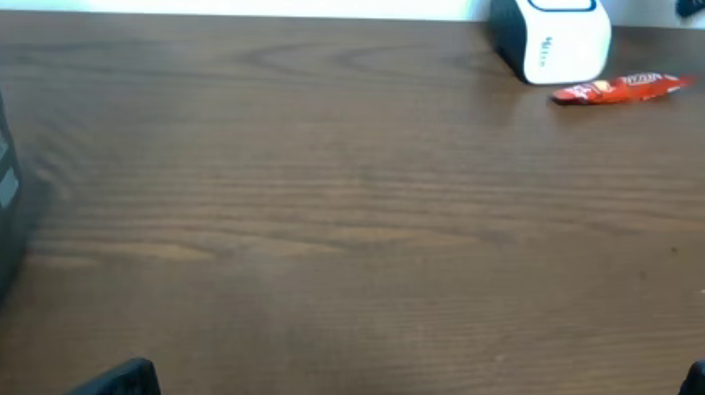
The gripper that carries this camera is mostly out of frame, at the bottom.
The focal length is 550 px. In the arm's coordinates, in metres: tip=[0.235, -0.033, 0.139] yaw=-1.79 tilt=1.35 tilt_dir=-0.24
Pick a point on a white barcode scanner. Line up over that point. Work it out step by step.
White barcode scanner: pixel (551, 27)
Going straight down, the gripper lands: below the picture
Offset right in the picture ≈ 0.128 m
Offset up in the picture ≈ 0.417 m
Picture right, in the arm's axes = (cos(yaw), sin(yaw)) = (cos(-1.79), sin(-1.79)) = (-0.217, -0.976)
Picture up, in the arm's axes = (-sin(yaw), cos(yaw)) = (0.976, -0.217)
Move = offset right × picture right + offset up × picture up = 0.128 × (-0.217, -0.976) + 0.417 × (0.976, -0.217) = (0.379, -0.215) m
Target = tip + move = (0.235, -0.033) + (0.379, -0.215) = (0.614, -0.248) m
Distance to move = √(0.379² + (-0.215)²) = 0.436 m
Already lined up (within 0.02 m)? 0.436 ≥ 0.02, so no
